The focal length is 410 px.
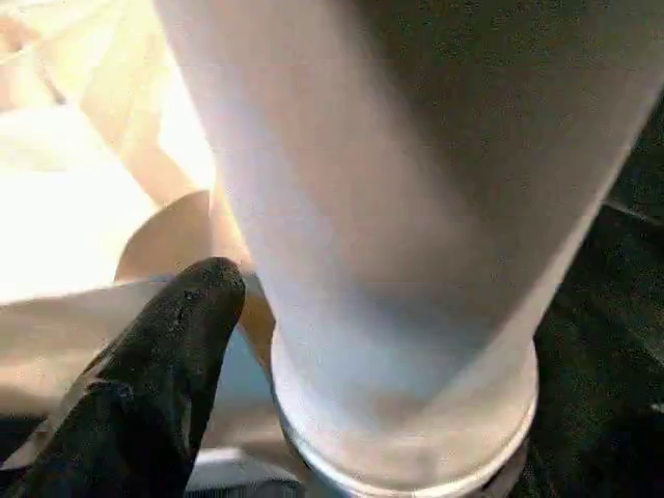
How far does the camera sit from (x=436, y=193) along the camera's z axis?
0.141 ft

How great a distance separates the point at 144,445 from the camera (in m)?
0.059

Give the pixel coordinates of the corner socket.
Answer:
[405,457]

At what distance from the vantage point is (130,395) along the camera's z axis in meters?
0.057

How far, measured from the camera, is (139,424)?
5.8cm

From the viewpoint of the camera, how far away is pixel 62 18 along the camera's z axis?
0.299m

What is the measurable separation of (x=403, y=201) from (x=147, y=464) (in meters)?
0.053

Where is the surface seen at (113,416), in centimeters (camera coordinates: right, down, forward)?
(-3.0, 2.2, 5.5)

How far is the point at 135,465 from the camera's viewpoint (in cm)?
5.8

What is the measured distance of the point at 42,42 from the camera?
0.288 meters

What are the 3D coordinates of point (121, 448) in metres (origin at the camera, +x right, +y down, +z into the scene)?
(-0.029, 0.027, 0.056)

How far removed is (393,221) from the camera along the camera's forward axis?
4.5 cm
